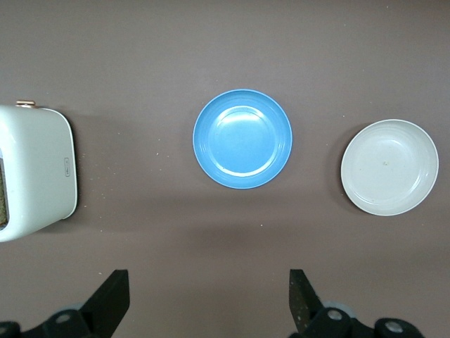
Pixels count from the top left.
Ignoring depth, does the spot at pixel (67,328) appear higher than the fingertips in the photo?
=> no
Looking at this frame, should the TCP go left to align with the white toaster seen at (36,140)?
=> yes
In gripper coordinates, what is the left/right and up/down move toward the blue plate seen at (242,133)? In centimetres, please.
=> right 4.2cm, up 10.6cm
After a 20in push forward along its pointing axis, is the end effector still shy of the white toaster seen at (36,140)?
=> no
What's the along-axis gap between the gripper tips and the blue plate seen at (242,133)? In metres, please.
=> 0.408m
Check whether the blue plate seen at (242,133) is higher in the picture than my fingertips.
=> yes
